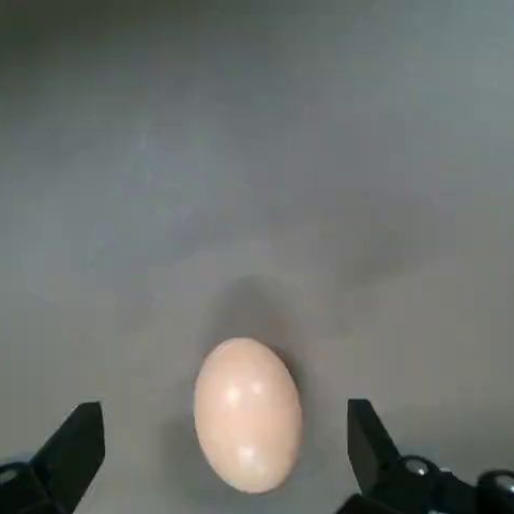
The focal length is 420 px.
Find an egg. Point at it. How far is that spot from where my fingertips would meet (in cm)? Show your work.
Where the fingertips would meet: at (229, 404), depth ≈ 15.6 cm
Egg: at (246, 402), depth ≈ 14.5 cm
Ahead = object depth - fingertip depth = 14.5 - 15.6 = -1.1 cm
Right of the fingertips ≈ 0.7 cm
Down from the fingertips ≈ -0.4 cm
Total distance = √(ahead² + right² + down²) = √((-1.1)² + 0.7² + (-0.4)²) = 1.4 cm
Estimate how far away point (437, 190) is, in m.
0.190
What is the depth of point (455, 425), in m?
0.183
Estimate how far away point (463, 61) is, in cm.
19.3
